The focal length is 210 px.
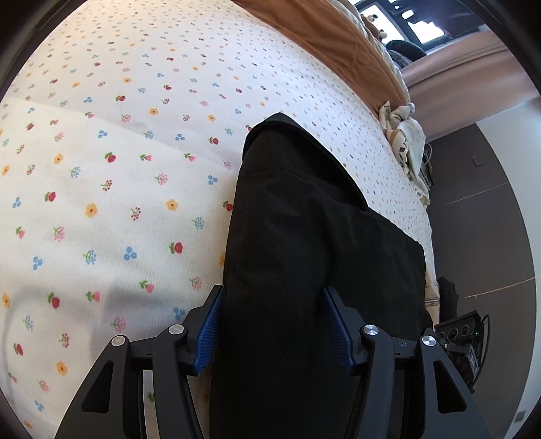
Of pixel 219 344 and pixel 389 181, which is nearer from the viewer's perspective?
pixel 219 344

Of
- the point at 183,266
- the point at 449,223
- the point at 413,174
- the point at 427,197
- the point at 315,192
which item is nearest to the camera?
the point at 183,266

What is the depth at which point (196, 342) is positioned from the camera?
0.067 meters

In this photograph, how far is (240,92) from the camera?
0.170 m

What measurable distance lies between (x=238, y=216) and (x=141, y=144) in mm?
78

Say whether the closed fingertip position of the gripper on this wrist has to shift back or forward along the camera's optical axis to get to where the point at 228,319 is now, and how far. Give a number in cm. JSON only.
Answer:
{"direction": "back", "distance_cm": 3.8}

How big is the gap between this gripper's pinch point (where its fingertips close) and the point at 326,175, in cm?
9.5

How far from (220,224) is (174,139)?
6.7 cm

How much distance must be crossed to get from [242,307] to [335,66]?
642 millimetres

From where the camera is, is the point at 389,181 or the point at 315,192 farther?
the point at 389,181

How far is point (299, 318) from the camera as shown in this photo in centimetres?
9.5

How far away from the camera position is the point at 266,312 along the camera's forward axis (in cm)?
9.0

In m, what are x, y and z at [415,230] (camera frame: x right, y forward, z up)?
(0.359, 0.428, 0.009)

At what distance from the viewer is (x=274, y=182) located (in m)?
0.117

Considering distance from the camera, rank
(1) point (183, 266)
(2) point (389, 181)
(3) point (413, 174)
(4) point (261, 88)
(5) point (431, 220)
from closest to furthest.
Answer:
(1) point (183, 266) < (4) point (261, 88) < (2) point (389, 181) < (3) point (413, 174) < (5) point (431, 220)

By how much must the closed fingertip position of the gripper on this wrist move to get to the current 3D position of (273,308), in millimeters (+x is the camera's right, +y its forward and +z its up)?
(1, -39, 0)

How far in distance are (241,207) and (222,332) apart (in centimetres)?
6.8

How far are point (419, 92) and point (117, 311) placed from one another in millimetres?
1719

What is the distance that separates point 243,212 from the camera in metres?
0.114

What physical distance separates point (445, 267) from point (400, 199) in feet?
3.898

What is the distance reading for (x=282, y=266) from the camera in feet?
0.324

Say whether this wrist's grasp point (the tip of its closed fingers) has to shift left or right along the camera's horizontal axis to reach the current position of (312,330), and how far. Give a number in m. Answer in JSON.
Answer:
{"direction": "right", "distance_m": 0.022}

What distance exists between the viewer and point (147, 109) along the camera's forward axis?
4.22 inches

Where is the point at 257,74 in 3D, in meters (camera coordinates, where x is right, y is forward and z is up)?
(-0.018, 0.199, 0.196)

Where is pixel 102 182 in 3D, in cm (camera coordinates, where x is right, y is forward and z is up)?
(-9.1, 8.2, 2.8)

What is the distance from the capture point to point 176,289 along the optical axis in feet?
0.315

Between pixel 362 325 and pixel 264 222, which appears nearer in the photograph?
pixel 362 325
